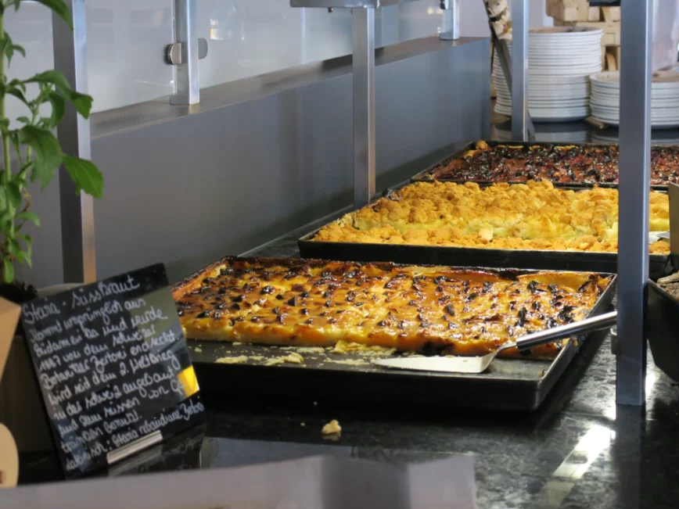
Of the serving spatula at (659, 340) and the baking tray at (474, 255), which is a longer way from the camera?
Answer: baking tray
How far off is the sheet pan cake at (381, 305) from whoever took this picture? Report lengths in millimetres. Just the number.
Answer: 1731
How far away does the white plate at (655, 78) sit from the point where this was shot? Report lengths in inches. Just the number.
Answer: 126.6
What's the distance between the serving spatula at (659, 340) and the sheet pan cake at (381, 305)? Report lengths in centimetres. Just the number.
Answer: 33.7
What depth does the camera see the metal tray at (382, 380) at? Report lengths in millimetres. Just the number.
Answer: 1539
